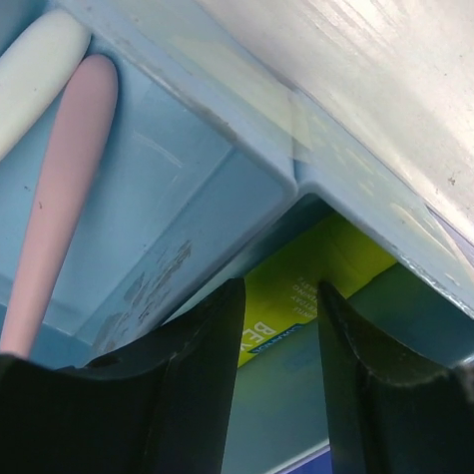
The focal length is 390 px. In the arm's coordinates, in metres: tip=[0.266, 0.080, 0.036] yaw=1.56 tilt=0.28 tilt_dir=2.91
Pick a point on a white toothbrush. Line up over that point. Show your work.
White toothbrush: pixel (25, 80)
Where the gripper would land: (278, 265)
Error right in the image ≈ -0.073 m
Error up in the image ≈ 0.073 m
Image right, in the arm's axes = (cos(yaw), sin(yaw)) = (cos(1.56), sin(1.56)) = (0.011, 1.000)
Image up, in the arm's axes = (-sin(yaw), cos(yaw)) = (-1.000, 0.011)
Move = error right × image right + error up × image up = -0.073 × (0.011, 1.000) + 0.073 × (-1.000, 0.011) = (-0.074, -0.072) m
New position = tip + move = (0.266, 0.080) + (-0.074, -0.072) = (0.192, 0.008) m
Length of the move = √((-0.074)² + (-0.072)²) = 0.103 m
Lined up before the move (within 0.02 m)? 0.103 ≥ 0.02, so no
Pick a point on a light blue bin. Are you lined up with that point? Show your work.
Light blue bin: pixel (225, 162)
Where the gripper would land: (278, 265)
Error right in the image ≈ -0.018 m
Error up in the image ≈ 0.042 m
Image right, in the arm's axes = (cos(yaw), sin(yaw)) = (cos(1.56), sin(1.56)) = (0.011, 1.000)
Image up, in the arm's axes = (-sin(yaw), cos(yaw)) = (-1.000, 0.011)
Move = error right × image right + error up × image up = -0.018 × (0.011, 1.000) + 0.042 × (-1.000, 0.011) = (-0.042, -0.018) m
New position = tip + move = (0.266, 0.080) + (-0.042, -0.018) = (0.224, 0.062) m
Length of the move = √((-0.042)² + (-0.018)²) = 0.046 m
Lined up (within 0.02 m)? 0.046 ≥ 0.02, so no
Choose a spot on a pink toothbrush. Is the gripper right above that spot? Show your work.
Pink toothbrush: pixel (87, 109)
Where the gripper would land: (278, 265)
Error right in the image ≈ -0.059 m
Error up in the image ≈ 0.064 m
Image right, in the arm's axes = (cos(yaw), sin(yaw)) = (cos(1.56), sin(1.56)) = (0.011, 1.000)
Image up, in the arm's axes = (-sin(yaw), cos(yaw)) = (-1.000, 0.011)
Move = error right × image right + error up × image up = -0.059 × (0.011, 1.000) + 0.064 × (-1.000, 0.011) = (-0.065, -0.058) m
New position = tip + move = (0.266, 0.080) + (-0.065, -0.058) = (0.201, 0.022) m
Length of the move = √((-0.065)² + (-0.058)²) = 0.087 m
Lined up (within 0.02 m)? 0.087 ≥ 0.02, so no
